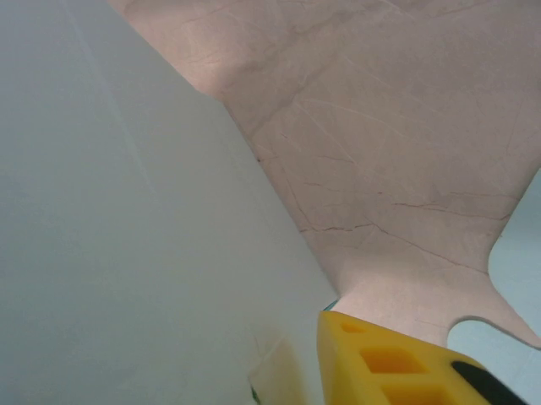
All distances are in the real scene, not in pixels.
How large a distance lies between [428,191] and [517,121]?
4.8cm

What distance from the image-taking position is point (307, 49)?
20.1 cm

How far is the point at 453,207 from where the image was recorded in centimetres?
16.3

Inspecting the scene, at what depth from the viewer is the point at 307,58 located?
0.201m

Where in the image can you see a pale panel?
[126, 237]

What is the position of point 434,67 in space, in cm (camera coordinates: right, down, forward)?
(8.5, -6.9, 16.7)

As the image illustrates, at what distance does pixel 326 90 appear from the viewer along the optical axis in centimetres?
19.5

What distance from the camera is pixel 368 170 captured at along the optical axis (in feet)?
0.603

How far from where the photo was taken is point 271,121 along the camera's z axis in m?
0.213

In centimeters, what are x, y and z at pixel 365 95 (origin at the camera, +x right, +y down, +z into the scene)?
(5.5, -6.0, 18.4)

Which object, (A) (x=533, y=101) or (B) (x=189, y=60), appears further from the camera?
(B) (x=189, y=60)

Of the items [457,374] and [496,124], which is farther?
[496,124]

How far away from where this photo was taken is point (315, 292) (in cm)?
16.8

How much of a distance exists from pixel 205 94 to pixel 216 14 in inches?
2.51

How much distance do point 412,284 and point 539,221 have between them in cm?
6.3

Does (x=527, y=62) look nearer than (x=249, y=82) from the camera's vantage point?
Yes

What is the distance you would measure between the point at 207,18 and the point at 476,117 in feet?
0.623

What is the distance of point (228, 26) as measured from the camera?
0.230 metres
